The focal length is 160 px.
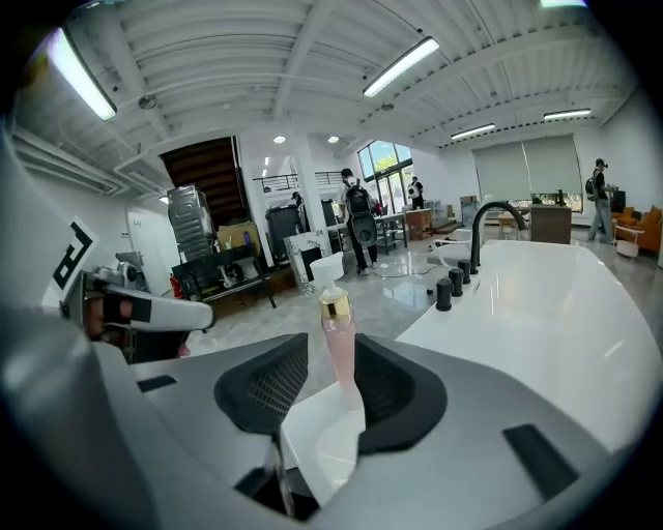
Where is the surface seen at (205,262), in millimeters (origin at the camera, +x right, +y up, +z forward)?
(-1361, -11, 1415)

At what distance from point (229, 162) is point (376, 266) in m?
3.334

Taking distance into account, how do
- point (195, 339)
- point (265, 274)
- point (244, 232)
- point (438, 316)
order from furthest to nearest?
point (265, 274) > point (244, 232) > point (195, 339) > point (438, 316)

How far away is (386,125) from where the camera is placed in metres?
2.771

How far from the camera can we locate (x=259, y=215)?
227.8 centimetres

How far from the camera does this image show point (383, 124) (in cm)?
271.9

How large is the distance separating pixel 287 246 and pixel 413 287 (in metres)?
1.727

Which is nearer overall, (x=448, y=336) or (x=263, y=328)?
(x=448, y=336)

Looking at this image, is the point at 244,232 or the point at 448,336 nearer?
the point at 448,336

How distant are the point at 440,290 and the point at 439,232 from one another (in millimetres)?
4313

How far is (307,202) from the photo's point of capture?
2423 mm

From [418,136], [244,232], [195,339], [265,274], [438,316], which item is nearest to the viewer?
[438,316]

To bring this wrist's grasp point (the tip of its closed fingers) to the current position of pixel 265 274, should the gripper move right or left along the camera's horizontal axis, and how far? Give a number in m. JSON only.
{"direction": "left", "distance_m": 1.017}

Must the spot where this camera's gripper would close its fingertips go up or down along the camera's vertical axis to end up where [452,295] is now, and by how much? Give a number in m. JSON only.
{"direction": "down", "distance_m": 0.059}

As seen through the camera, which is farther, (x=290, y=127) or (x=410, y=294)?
(x=290, y=127)

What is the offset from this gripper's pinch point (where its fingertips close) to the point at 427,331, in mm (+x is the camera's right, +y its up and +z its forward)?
(246, -124, 233)

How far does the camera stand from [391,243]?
137.25 inches

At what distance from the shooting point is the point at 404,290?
1641 millimetres

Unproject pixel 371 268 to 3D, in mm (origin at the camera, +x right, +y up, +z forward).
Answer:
(636, -117, 2505)

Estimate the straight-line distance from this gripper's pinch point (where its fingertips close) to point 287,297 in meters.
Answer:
2.124

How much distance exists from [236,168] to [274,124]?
1.128m

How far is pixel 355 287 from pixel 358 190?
50.40 inches

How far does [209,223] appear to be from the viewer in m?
2.139

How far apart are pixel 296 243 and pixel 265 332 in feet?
3.544

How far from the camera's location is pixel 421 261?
233.7 centimetres

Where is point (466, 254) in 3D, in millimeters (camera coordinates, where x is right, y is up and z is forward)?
(999, 54, 956)

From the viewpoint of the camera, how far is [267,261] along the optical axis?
7.910ft
